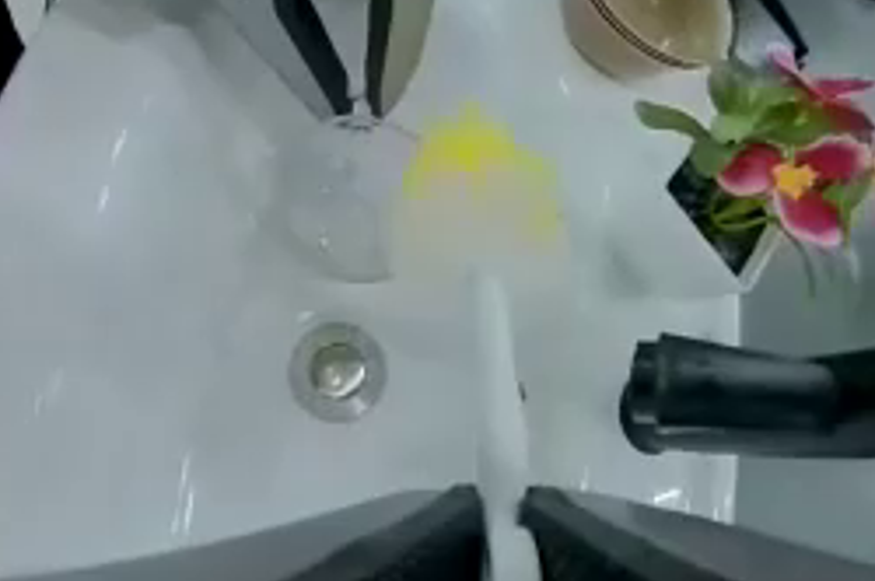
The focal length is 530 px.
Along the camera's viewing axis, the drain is 22.6 centimeters out.
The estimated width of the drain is 4.2 centimeters.
